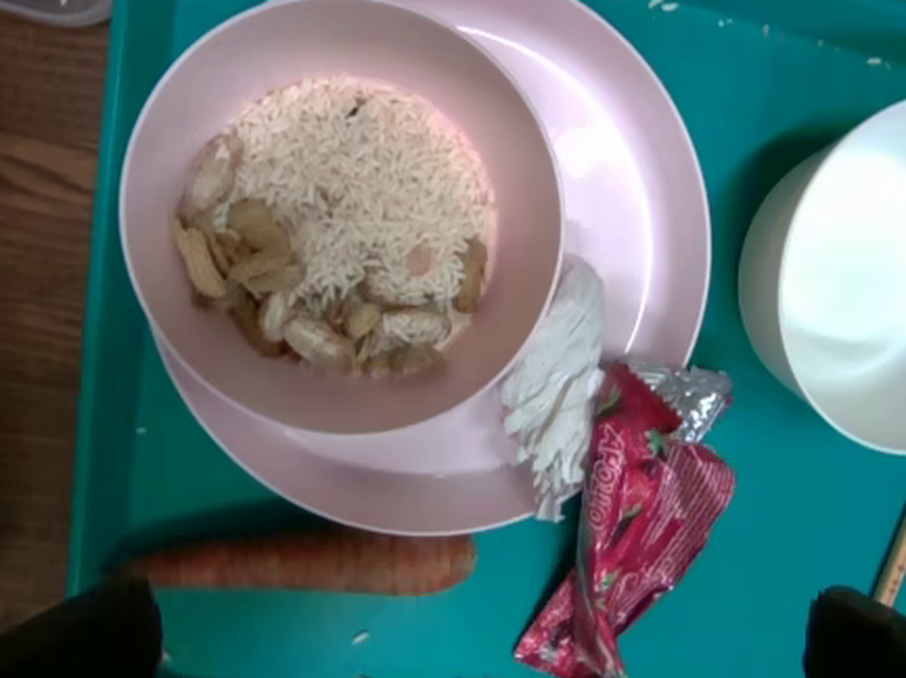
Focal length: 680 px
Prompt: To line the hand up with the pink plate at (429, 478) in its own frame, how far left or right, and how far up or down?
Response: 2.0 cm to the left, 7.3 cm down

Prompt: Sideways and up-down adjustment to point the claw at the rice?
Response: 3.9 cm to the left, 3.7 cm up

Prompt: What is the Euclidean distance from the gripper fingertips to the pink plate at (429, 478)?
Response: 15.6 cm

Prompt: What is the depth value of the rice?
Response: 21.4 cm

